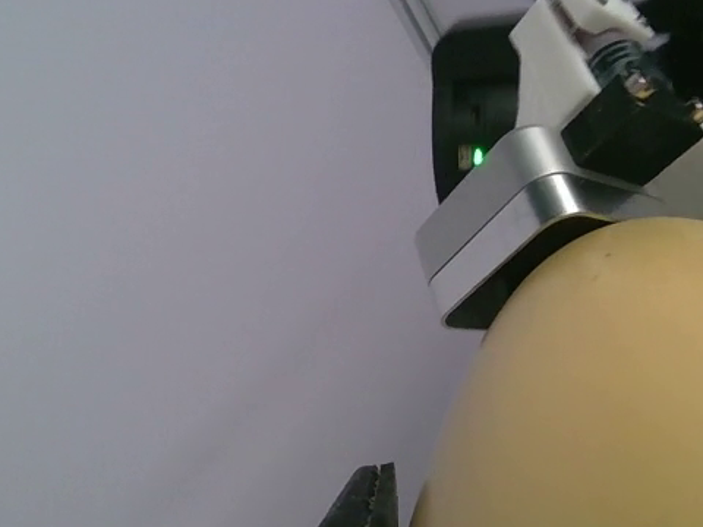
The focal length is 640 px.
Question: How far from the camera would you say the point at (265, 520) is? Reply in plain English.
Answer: From where the picture was taken, the point at (265, 520) is about 20.7 in away.

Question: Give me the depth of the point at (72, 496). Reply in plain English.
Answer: In camera coordinates, the point at (72, 496) has a depth of 17.1 in.

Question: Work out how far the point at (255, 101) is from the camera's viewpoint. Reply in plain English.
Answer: From the lens, the point at (255, 101) is about 23.3 in away.

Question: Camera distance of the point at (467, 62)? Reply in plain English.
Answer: The estimated depth of the point at (467, 62) from the camera is 8.2 in.

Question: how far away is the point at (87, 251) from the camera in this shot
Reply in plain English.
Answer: The point at (87, 251) appears at a camera distance of 18.4 in.

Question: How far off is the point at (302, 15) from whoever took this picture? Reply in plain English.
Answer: The range from the camera to the point at (302, 15) is 25.6 in.

